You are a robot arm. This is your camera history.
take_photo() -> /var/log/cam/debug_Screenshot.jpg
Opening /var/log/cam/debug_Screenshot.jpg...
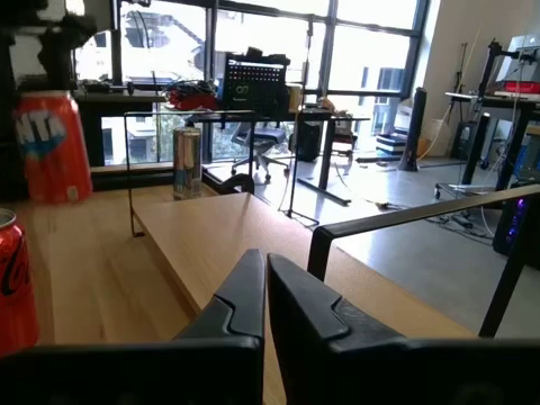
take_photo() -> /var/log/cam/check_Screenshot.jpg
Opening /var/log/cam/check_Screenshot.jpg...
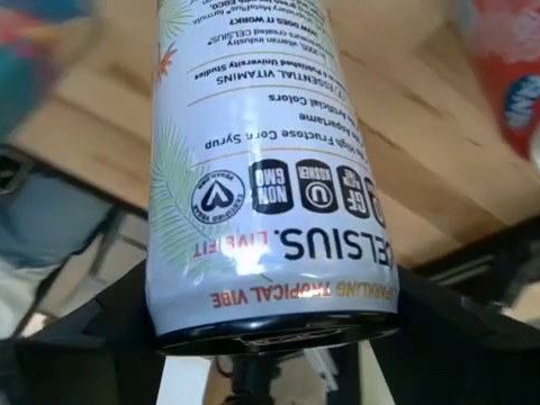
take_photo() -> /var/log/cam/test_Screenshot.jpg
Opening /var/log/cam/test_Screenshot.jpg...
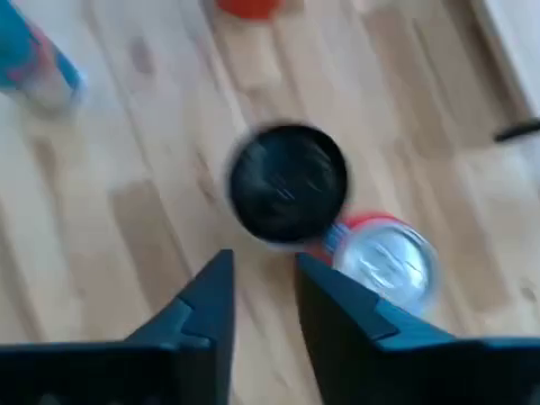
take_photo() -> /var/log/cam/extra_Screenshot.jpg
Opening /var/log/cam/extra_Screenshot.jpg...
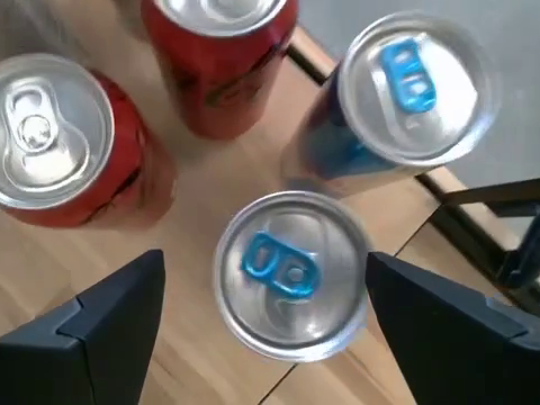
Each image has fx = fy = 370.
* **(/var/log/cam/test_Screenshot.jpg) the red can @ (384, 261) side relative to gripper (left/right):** right
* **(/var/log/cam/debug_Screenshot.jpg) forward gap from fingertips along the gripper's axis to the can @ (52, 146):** 290 mm
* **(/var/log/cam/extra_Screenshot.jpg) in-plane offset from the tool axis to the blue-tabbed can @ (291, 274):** right 6 mm / down 6 mm
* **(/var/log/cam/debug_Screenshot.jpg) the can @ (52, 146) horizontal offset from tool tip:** left 210 mm
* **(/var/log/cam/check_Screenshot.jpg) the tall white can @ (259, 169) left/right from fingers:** left 6 mm
